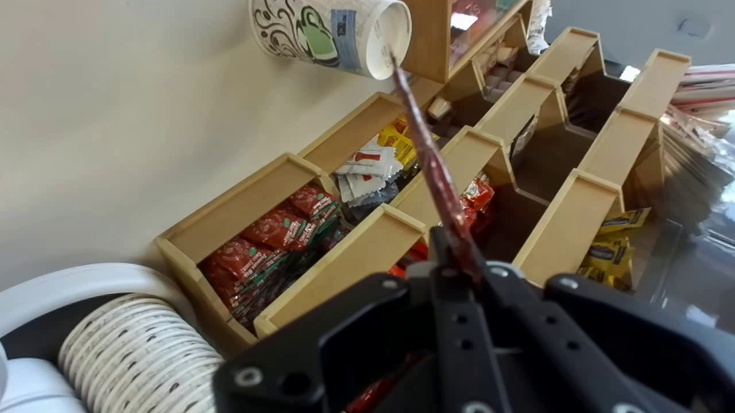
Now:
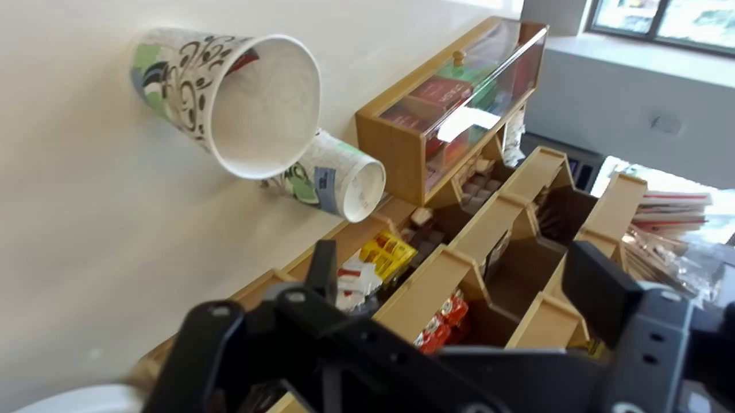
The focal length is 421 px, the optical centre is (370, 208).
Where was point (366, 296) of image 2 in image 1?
[386, 181]
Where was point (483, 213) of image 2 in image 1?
[510, 96]
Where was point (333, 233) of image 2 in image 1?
[348, 119]
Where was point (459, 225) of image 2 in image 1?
[480, 114]
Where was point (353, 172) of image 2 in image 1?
[376, 13]
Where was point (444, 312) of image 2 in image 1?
[469, 196]
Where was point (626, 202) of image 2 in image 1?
[665, 81]
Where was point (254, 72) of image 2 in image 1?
out of view
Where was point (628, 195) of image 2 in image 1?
[667, 75]
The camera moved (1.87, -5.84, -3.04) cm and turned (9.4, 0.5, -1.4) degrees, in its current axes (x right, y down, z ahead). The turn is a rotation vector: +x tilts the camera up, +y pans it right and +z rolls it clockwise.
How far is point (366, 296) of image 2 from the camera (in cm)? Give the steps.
Match in image 1: (386, 181)
Lens distortion: small
With the camera's turn undone = (386, 181) rotated by (-9.4, -0.5, 1.4) degrees = (382, 251)
Parallax in y = 251 − 296 = -45 px
Pixels from centre = 251 − 208 = 43 px
Depth = (focal length × move down − pixels from centre × move ahead) ÷ parallax = (421 × (-5.84) − 43 × (-3.04)) ÷ (-45) = (-2458.64 − (-130.72)) ÷ (-45) = -2327.92 ÷ (-45) = 51.7 cm
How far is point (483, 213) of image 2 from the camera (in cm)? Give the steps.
Match in image 1: (510, 96)
Lens distortion: small
With the camera's turn undone = (510, 96) rotated by (-9.4, -0.5, 1.4) degrees = (504, 171)
Parallax in y = 171 − 213 = -42 px
Pixels from centre = 171 − 208 = -37 px
Depth = (focal length × move down − pixels from centre × move ahead) ÷ parallax = (421 × (-5.84) − (-37) × (-3.04)) ÷ (-42) = (-2458.64 − 112.48) ÷ (-42) = -2571.12 ÷ (-42) = 61.2 cm
